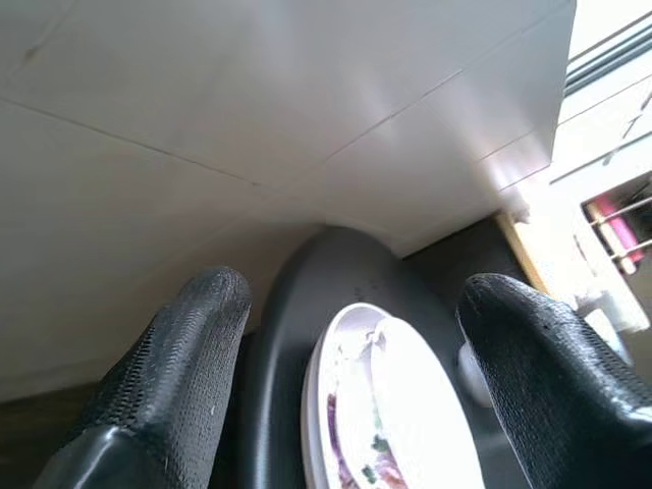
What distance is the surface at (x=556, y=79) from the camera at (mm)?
It's about 395 mm away.
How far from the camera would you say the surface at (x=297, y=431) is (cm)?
Looks like 24.1 cm.
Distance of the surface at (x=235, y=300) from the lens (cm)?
About 9.0 cm.
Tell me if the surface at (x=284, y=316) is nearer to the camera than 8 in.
no
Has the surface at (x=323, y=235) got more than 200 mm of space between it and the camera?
yes
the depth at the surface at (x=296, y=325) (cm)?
Depth: 30.0 cm.
